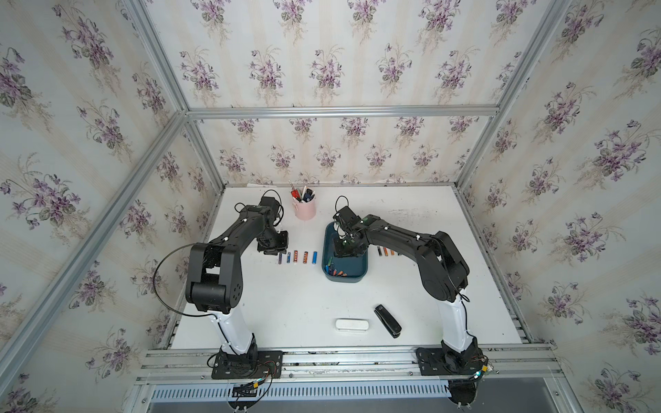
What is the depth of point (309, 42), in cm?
81.5
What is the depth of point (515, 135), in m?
0.930
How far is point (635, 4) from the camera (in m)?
0.578
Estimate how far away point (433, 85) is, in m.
0.921
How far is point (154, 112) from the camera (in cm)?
81.7
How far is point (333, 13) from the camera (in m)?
0.763
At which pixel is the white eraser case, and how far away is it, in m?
(339, 324), 0.798 m
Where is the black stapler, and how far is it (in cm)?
(392, 326), 78.6 cm
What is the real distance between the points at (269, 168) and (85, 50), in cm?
68.7
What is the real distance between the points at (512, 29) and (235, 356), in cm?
123.3
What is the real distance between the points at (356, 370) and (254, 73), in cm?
102.0
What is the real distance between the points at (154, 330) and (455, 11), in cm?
136.6
